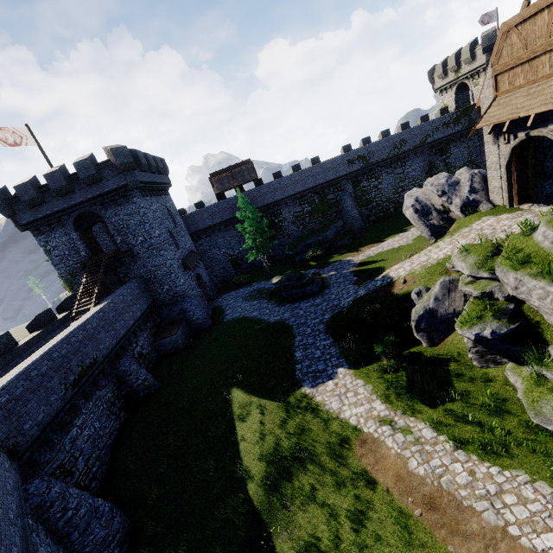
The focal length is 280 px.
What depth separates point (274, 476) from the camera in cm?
1177

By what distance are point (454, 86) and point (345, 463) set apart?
49251 mm

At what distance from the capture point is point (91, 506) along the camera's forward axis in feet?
39.2

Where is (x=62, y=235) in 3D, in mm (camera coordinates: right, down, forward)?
(-18562, -3562, 24000)

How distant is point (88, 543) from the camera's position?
1134 cm

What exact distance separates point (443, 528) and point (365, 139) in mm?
43212

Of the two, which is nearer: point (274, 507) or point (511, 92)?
point (274, 507)

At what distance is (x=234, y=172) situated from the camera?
38.0m

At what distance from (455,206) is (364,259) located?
35.1 feet

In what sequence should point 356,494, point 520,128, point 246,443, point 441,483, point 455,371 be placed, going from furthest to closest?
point 520,128
point 246,443
point 455,371
point 356,494
point 441,483

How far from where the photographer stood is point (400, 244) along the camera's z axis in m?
28.3

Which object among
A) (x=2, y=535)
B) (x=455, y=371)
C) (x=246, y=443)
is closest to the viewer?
(x=2, y=535)

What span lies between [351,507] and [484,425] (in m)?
5.55

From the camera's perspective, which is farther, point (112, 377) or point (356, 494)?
point (112, 377)

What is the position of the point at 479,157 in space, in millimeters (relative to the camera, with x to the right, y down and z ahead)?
(28748, -16785, 39062)

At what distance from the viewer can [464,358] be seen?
1236 centimetres

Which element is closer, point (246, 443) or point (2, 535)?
point (2, 535)

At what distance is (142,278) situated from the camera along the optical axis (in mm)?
25469

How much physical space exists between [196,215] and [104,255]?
16.4m

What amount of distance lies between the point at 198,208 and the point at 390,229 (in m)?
27.2

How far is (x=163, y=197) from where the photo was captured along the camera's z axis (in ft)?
98.5

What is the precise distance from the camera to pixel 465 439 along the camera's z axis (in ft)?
31.3

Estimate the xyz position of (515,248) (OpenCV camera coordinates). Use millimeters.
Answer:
(8587, -1009, 9938)
